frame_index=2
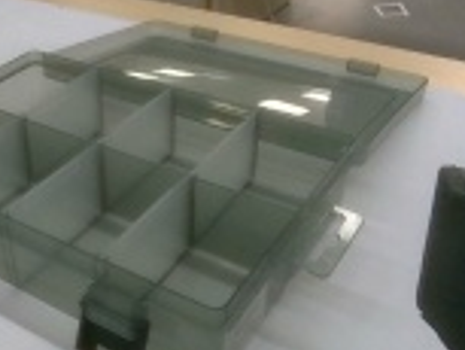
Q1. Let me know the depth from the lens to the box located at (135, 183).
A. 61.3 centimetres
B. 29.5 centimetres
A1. B. 29.5 centimetres

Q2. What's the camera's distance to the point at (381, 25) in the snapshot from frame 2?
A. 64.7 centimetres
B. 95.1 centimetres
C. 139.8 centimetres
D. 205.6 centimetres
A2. D. 205.6 centimetres

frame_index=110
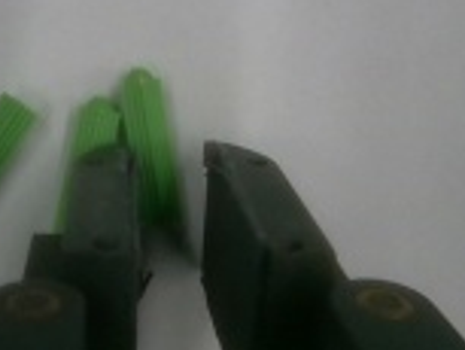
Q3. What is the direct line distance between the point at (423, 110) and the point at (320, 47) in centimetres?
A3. 2.1 centimetres.

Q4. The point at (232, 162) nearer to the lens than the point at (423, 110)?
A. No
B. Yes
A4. B. Yes

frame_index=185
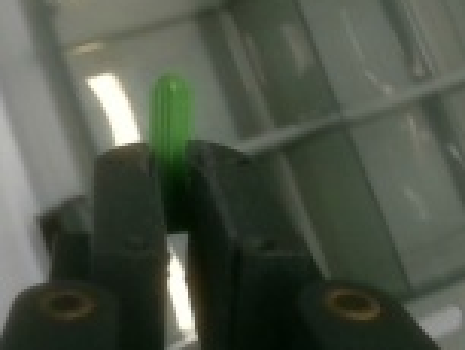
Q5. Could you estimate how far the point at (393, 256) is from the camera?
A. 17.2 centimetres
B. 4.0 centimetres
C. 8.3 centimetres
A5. A. 17.2 centimetres

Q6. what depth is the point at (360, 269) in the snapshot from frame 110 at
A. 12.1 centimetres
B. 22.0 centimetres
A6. A. 12.1 centimetres

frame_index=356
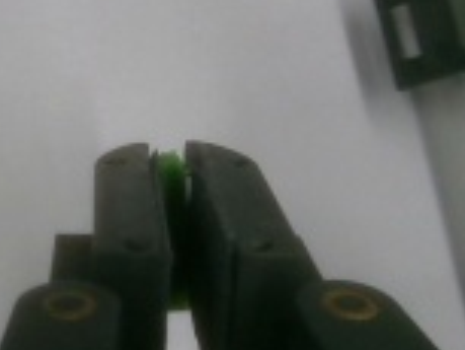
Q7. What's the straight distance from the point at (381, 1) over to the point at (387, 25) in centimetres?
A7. 0.6 centimetres.

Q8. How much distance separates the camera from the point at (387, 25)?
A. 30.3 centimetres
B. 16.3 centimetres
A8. B. 16.3 centimetres

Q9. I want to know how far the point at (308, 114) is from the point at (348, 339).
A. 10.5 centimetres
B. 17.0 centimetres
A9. A. 10.5 centimetres

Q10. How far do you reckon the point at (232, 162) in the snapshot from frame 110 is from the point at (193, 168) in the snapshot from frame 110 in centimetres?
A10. 2.4 centimetres.

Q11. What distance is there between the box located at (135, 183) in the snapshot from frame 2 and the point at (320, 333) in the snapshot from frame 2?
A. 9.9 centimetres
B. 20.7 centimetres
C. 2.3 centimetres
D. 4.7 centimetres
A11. A. 9.9 centimetres

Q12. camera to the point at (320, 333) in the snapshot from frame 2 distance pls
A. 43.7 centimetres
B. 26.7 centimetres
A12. B. 26.7 centimetres

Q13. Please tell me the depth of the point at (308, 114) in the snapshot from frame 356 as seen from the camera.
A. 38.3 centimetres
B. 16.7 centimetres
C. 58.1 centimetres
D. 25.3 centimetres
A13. B. 16.7 centimetres

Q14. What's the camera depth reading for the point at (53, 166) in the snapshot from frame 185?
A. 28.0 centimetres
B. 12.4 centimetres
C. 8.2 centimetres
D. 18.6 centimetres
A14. D. 18.6 centimetres

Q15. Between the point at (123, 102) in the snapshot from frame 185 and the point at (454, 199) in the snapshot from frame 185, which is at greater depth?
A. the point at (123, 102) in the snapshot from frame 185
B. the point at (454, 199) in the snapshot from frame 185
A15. B. the point at (454, 199) in the snapshot from frame 185

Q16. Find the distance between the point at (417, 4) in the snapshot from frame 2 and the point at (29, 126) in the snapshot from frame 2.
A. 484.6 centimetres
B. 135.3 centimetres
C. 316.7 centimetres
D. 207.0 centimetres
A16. D. 207.0 centimetres

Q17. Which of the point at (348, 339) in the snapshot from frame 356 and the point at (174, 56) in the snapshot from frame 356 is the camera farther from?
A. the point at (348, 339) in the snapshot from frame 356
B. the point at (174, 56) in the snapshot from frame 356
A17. B. the point at (174, 56) in the snapshot from frame 356

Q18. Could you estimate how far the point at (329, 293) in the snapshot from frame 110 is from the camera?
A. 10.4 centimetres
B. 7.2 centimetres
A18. B. 7.2 centimetres

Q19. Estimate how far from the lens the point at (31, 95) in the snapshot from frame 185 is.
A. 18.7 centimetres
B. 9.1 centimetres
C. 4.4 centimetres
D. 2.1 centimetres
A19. A. 18.7 centimetres

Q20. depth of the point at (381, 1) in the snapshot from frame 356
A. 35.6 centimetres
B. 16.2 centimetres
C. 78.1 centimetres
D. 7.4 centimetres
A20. B. 16.2 centimetres

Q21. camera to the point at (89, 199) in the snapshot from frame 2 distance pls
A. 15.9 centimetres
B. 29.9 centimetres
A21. B. 29.9 centimetres

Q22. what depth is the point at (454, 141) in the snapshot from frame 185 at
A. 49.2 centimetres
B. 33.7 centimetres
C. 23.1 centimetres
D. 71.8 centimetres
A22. C. 23.1 centimetres

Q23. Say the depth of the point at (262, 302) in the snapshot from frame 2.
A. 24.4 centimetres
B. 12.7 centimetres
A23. A. 24.4 centimetres

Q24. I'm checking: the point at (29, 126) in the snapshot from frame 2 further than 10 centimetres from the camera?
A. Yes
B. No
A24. A. Yes

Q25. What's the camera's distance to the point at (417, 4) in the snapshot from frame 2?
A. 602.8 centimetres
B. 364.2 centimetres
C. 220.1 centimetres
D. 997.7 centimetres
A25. C. 220.1 centimetres

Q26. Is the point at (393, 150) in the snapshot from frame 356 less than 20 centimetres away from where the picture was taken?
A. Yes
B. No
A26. A. Yes

